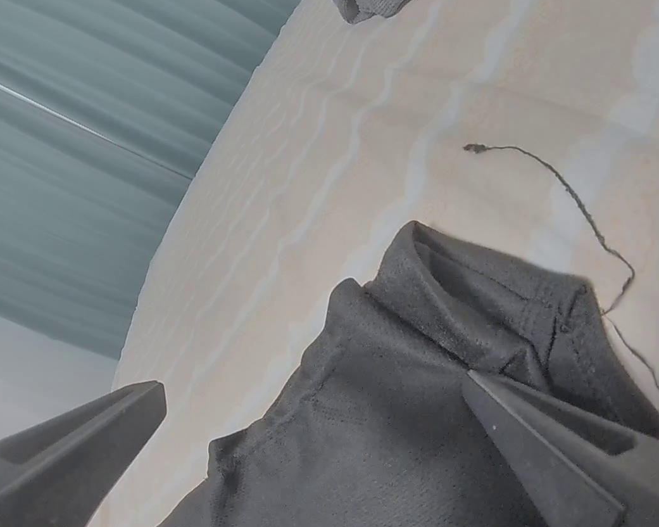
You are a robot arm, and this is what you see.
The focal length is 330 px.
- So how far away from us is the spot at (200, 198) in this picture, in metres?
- 0.724 metres
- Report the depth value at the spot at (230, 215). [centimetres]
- 41.1 centimetres
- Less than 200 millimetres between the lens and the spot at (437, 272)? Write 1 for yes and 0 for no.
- 1
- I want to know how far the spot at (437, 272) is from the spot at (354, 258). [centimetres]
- 6.1 centimetres
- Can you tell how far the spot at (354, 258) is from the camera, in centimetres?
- 16.6 centimetres
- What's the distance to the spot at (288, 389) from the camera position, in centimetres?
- 15.1 centimetres
